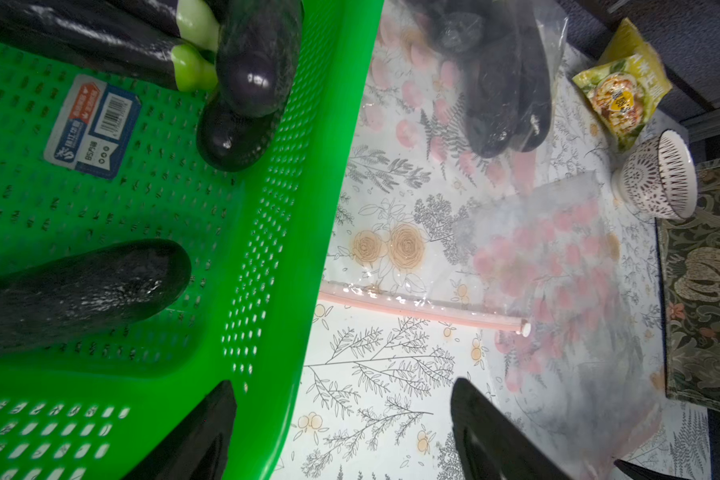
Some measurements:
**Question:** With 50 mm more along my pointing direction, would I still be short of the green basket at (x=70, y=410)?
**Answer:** No

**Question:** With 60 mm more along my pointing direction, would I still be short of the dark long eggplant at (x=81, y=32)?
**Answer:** Yes

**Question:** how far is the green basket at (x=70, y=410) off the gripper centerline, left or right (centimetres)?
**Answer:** 13.6 left

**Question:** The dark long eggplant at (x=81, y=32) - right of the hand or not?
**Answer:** No

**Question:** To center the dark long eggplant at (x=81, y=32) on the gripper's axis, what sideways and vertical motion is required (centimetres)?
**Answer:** 13.5 left, 11.4 up

